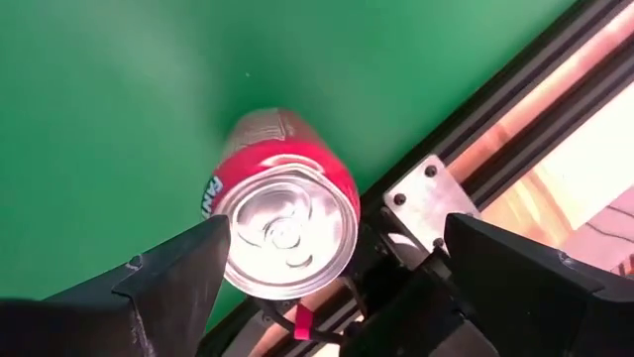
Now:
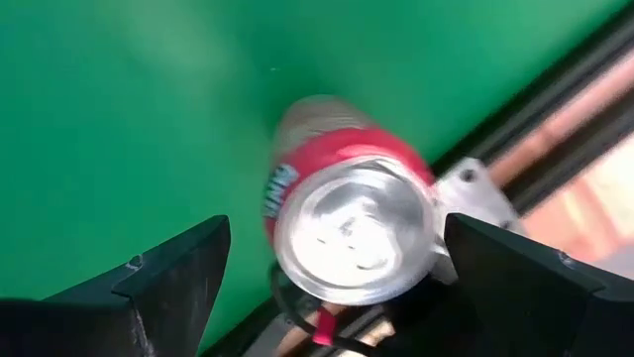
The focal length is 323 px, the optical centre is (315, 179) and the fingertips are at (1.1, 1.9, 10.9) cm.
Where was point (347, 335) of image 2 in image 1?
[325, 329]
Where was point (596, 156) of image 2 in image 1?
[548, 149]
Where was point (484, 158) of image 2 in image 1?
[445, 154]
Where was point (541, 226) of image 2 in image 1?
[498, 218]
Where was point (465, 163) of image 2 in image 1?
[427, 159]
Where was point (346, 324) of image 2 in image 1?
[324, 319]
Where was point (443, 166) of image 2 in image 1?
[409, 163]
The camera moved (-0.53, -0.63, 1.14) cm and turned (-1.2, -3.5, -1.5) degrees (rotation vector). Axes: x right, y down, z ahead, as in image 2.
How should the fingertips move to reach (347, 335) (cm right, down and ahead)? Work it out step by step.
Match in image 1: (325, 329)
Lens distortion: small, but the shift is too small to rely on once the turn is undone
Estimated depth ~ 28.2 cm
Right of the camera = (x - centre x) * depth / focal length = (347 - 315) * 28.2 / 323 = 2.8 cm
Down from the camera = (y - centre y) * depth / focal length = (335 - 179) * 28.2 / 323 = 13.6 cm
Offset = (right, down, depth) - fingertips = (2.8, 13.6, 28.2) - (1.1, 1.9, 10.9) = (1.7, 11.7, 17.3) cm
Between the fingers? no
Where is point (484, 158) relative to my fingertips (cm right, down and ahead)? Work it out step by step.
Match in image 1: (445, 154)
Lens distortion: small, but the shift is too small to rely on once the turn is undone
Estimated depth ~ 23.2 cm
Right of the camera ~ 12.3 cm
Down from the camera ~ -1.5 cm
Offset = (right, down, depth) - fingertips = (12.3, -1.5, 23.2) - (1.1, 1.9, 10.9) = (11.2, -3.4, 12.3) cm
Between the fingers? no
